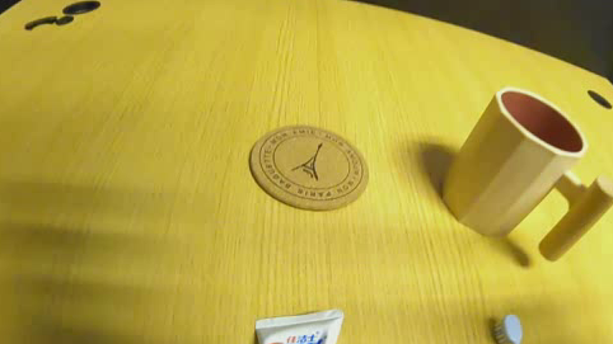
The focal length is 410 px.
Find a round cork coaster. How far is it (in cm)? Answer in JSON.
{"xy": [308, 166], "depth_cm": 31.7}
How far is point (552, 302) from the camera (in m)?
0.282
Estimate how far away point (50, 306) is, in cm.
20.4
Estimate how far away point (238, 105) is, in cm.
35.2
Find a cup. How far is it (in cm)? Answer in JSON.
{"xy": [523, 150], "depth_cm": 23.4}
